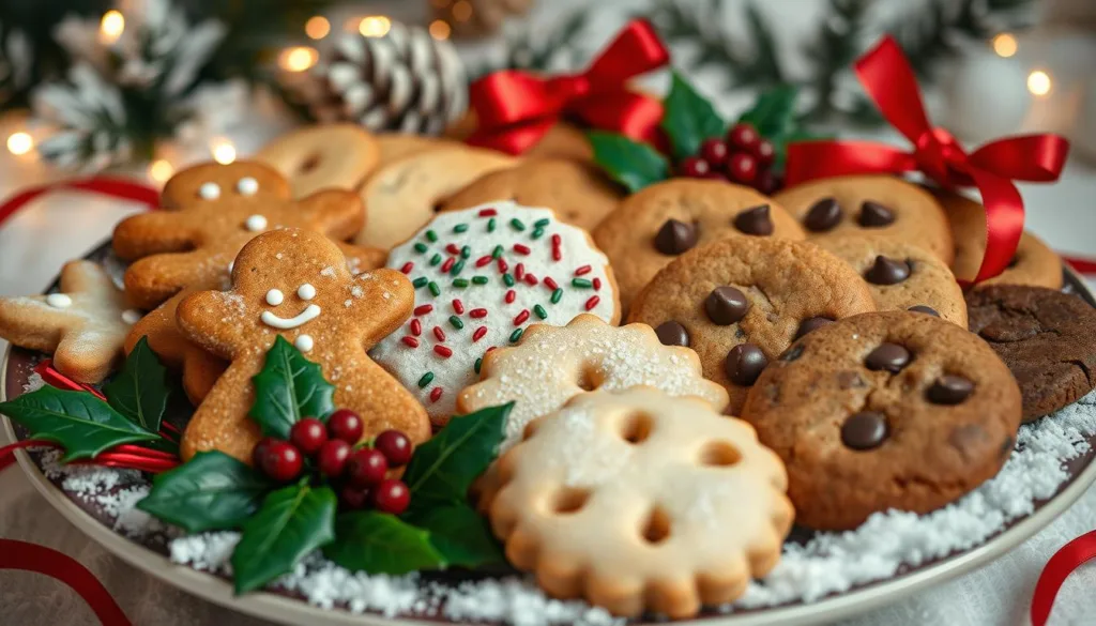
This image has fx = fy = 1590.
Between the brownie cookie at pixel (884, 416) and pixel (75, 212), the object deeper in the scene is pixel (75, 212).
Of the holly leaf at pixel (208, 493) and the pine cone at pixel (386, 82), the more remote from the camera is the pine cone.
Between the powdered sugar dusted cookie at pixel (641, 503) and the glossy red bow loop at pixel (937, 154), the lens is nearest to the powdered sugar dusted cookie.
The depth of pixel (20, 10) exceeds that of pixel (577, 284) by 21.0 centimetres.
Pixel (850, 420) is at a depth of 41.0 centimetres.
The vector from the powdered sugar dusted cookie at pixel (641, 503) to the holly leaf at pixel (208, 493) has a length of 10.9 centimetres.
